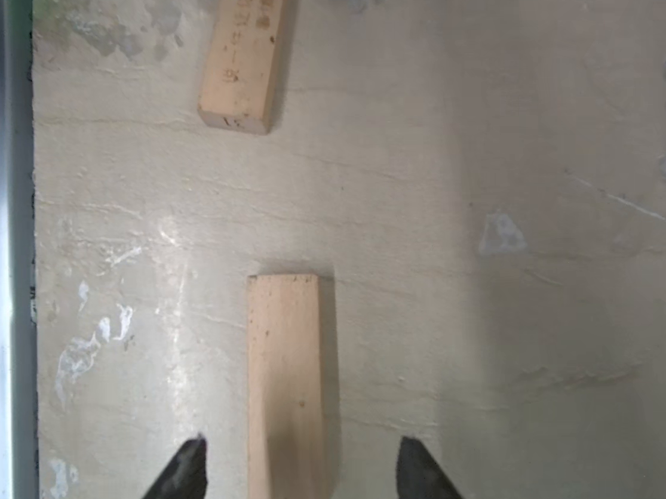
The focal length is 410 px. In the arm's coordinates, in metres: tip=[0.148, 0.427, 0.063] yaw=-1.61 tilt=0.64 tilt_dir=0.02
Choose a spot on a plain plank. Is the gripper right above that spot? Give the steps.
Plain plank: at (285, 402)
Going straight down, the gripper lands at: (302, 427)
Error right in the picture ≈ -0.005 m
Error up in the picture ≈ 0.007 m
Picture right, in the arm's axes = (cos(yaw), sin(yaw)) = (cos(-1.61), sin(-1.61)) = (-0.039, -0.999)
Picture up, in the arm's axes = (-sin(yaw), cos(yaw)) = (0.999, -0.039)
Move = error right × picture right + error up × picture up = -0.005 × (-0.039, -0.999) + 0.007 × (0.999, -0.039) = (0.007, 0.005) m
Goal = tip + move = (0.148, 0.427) + (0.007, 0.005) = (0.155, 0.432) m
Length of the move = √(0.007² + 0.005²) = 0.009 m
Lined up (within 0.02 m)? 0.009 < 0.02, so yes
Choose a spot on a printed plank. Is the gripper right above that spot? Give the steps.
Printed plank: at (251, 19)
Going straight down, the gripper lands at: (302, 427)
Error right in the picture ≈ -0.017 m
Error up in the picture ≈ 0.133 m
Picture right, in the arm's axes = (cos(yaw), sin(yaw)) = (cos(-1.61), sin(-1.61)) = (-0.039, -0.999)
Picture up, in the arm's axes = (-sin(yaw), cos(yaw)) = (0.999, -0.039)
Move = error right × picture right + error up × picture up = -0.017 × (-0.039, -0.999) + 0.133 × (0.999, -0.039) = (0.134, 0.012) m
Goal = tip + move = (0.148, 0.427) + (0.134, 0.012) = (0.282, 0.439) m
Length of the move = √(0.134² + 0.012²) = 0.135 m
Lined up (within 0.02 m)? 0.135 ≥ 0.02, so no
